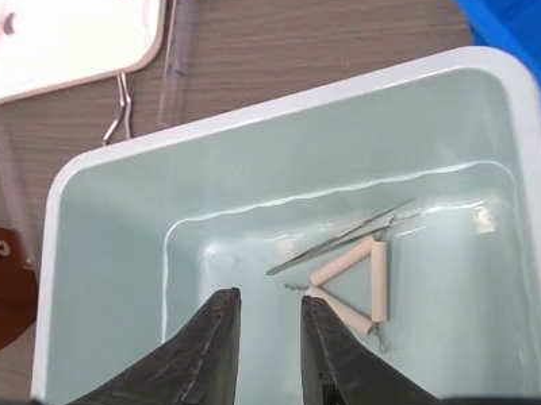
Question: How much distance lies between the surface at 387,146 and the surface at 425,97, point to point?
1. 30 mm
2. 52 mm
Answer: 2

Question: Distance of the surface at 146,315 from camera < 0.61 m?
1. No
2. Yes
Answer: 2

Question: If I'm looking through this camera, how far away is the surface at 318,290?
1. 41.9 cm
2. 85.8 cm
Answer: 1

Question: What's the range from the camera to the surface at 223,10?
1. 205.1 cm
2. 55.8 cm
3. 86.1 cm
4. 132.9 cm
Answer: 2

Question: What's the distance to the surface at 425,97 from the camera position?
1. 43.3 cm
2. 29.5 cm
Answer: 2

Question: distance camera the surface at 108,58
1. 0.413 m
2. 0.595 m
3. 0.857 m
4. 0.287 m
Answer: 2

